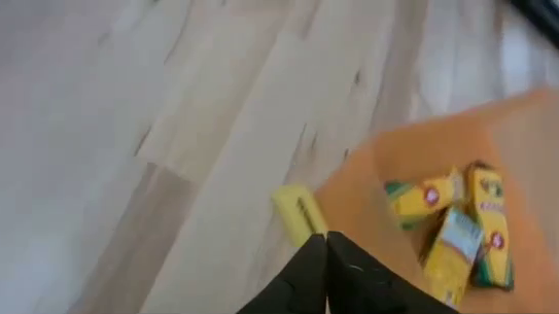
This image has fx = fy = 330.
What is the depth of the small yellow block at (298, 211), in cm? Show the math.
Real size ≈ 2.4 cm
Opposite edges: (282, 221), (316, 202)
Size in the image = √((316 − 282)² + (221 − 202)²) = 39 px
Distance = focal length × real size ÷ size in the image = 330 × 2.4 ÷ 39 = 20.3 cm
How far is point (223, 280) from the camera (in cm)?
18.0
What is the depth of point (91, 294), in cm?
15.0
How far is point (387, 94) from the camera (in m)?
0.294
